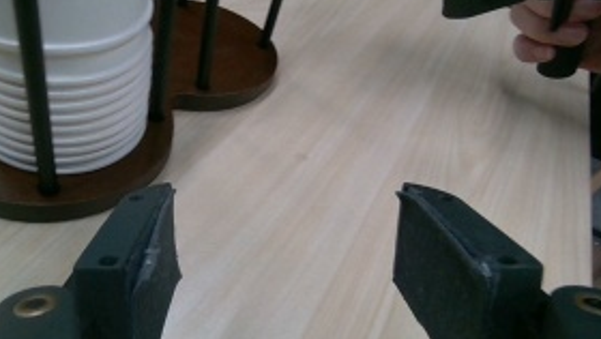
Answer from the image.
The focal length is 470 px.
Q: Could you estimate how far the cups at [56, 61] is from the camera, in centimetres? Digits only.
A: 14.5
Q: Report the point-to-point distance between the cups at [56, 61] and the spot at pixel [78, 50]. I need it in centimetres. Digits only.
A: 0.8
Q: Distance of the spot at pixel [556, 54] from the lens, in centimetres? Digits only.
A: 32.9
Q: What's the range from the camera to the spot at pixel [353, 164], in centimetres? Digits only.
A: 25.1
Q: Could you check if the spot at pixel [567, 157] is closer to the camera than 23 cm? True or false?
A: False
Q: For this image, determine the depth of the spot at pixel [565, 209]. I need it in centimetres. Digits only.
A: 27.5
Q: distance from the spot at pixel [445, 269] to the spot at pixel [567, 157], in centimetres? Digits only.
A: 27.3
